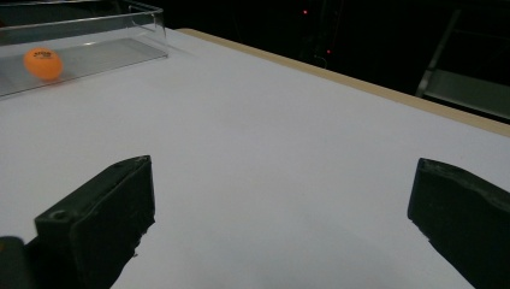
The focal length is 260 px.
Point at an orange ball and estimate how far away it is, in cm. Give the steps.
Location: (41, 59)
Endpoints: (43, 47), (43, 80)
Apparent size = 80 − 47 = 33 px
Real size ≈ 4.4 cm
Depth = focal length × real size ÷ apparent size = 260 × 4.4 ÷ 33 = 34.7 cm
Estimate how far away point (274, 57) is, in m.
0.55
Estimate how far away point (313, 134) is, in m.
0.29
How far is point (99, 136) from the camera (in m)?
0.27
